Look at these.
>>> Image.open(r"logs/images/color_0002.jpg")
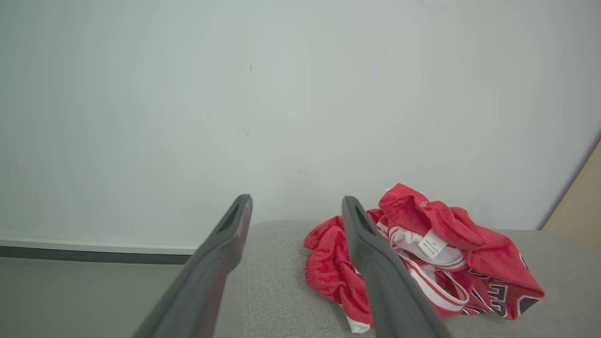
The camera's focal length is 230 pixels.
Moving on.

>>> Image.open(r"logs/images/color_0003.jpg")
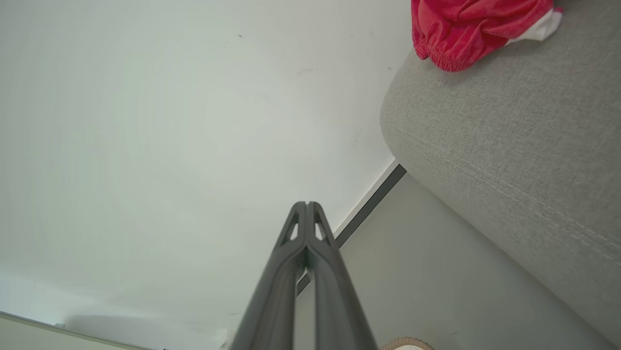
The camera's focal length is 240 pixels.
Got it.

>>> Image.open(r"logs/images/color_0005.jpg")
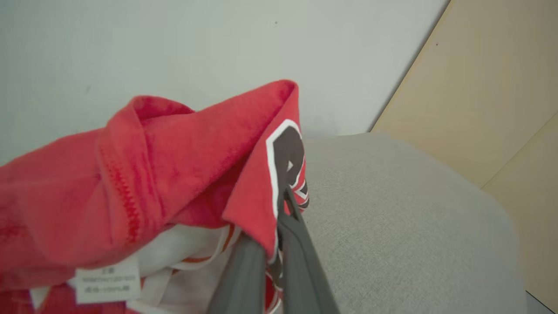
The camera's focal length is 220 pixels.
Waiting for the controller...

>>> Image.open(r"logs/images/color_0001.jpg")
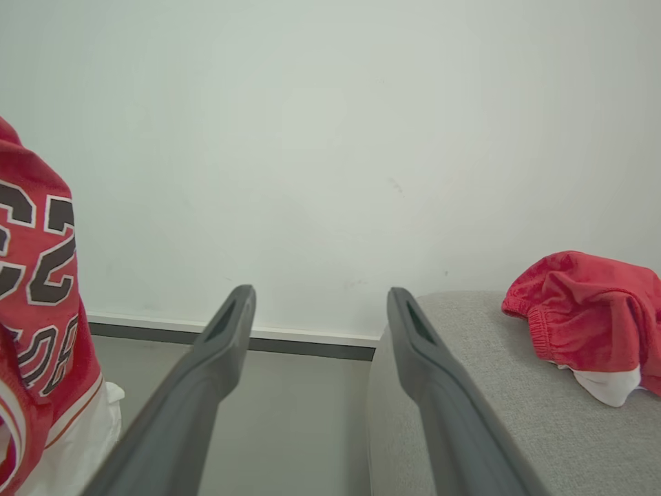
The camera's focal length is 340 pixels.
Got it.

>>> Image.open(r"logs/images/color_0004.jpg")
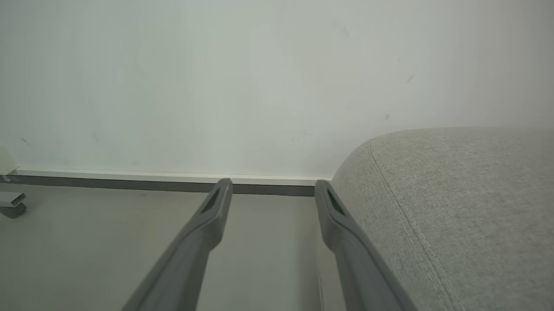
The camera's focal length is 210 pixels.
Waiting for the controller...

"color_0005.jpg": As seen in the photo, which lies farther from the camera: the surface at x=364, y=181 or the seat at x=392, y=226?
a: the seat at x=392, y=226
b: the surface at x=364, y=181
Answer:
b
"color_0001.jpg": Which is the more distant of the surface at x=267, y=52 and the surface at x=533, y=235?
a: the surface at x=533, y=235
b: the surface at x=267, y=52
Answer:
a
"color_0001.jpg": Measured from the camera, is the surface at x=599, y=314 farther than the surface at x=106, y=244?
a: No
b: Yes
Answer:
a
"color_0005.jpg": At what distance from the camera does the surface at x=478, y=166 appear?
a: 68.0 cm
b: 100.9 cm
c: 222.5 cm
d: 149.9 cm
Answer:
a
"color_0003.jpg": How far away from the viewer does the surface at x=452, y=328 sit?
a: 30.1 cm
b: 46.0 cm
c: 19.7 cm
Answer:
b
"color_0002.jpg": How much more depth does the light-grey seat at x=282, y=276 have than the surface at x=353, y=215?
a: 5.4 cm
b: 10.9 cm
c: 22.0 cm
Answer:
c
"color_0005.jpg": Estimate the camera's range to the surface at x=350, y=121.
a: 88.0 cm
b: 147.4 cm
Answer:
a
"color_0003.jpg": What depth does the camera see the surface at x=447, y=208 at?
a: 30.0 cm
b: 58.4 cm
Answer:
b
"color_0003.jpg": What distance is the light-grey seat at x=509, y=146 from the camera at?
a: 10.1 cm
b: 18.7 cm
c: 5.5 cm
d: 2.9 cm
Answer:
b
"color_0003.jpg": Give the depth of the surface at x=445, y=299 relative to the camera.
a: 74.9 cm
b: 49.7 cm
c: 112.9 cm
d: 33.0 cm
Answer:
b
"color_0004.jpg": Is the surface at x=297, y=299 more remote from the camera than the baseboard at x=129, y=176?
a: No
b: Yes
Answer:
a
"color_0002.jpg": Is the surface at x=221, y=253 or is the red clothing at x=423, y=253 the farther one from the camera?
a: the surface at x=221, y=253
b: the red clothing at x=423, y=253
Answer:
b
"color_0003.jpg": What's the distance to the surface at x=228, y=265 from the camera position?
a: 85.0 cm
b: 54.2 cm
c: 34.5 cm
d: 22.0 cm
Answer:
a
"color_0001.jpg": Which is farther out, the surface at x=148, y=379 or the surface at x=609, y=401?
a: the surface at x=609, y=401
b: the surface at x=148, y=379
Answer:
b
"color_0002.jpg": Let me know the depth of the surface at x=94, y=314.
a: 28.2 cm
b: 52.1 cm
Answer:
b
